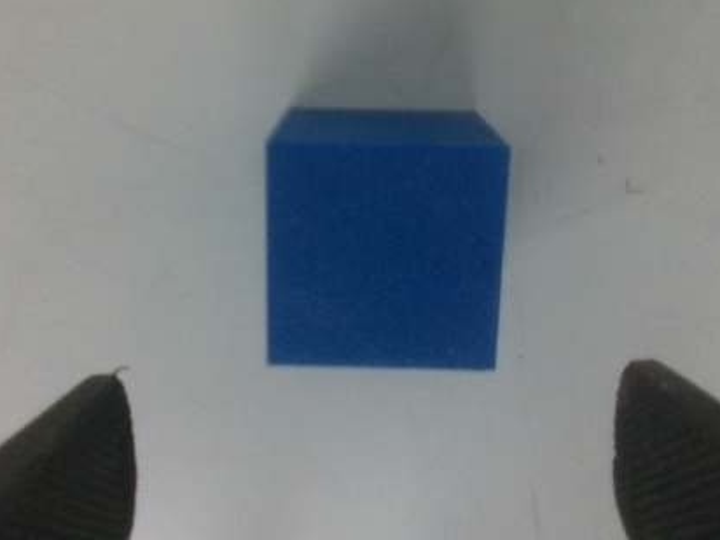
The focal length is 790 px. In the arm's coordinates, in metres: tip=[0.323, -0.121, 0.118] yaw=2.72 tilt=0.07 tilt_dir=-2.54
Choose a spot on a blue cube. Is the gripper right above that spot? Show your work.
Blue cube: pixel (387, 179)
Going straight down, the gripper lands at: (356, 311)
Gap right in the image ≈ 0.007 m
Gap up in the image ≈ 0.027 m
Image right, in the arm's axes = (cos(yaw), sin(yaw)) = (cos(2.72), sin(2.72)) = (-0.912, 0.409)
Image up, in the arm's axes = (-sin(yaw), cos(yaw)) = (-0.409, -0.912)
Move = gap right · image right + gap up · image up = 0.007 · (-0.912, 0.409) + 0.027 · (-0.409, -0.912) = (-0.017, -0.022) m
New position = tip + move = (0.323, -0.121) + (-0.017, -0.022) = (0.306, -0.143) m
Length of the move = √((-0.017)² + (-0.022)²) = 0.028 m
Lined up (within 0.02 m)? 0.028 ≥ 0.02, so no
